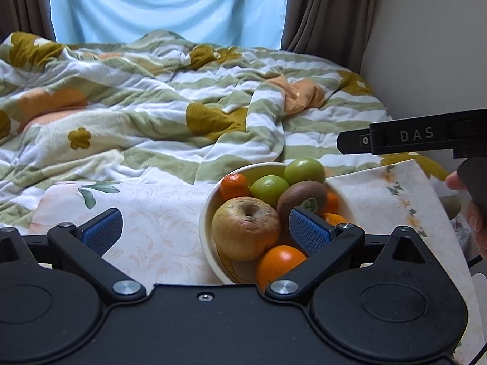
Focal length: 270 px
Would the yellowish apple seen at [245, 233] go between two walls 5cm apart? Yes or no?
no
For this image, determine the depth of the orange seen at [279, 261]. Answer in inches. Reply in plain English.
From the viewpoint of this photo, the orange seen at [279, 261] is 8.6in away.
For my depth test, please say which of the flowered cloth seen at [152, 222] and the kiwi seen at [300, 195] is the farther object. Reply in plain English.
Given the flowered cloth seen at [152, 222] and the kiwi seen at [300, 195], the farther one from the lens is the flowered cloth.
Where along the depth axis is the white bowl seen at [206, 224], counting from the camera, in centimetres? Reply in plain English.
The white bowl seen at [206, 224] has a depth from the camera of 28.2cm.
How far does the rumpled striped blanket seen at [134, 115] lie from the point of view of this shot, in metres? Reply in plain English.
The z-distance from the camera to the rumpled striped blanket seen at [134, 115] is 0.703m.
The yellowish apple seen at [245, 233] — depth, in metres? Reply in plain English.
The range from the camera to the yellowish apple seen at [245, 233] is 0.238m.
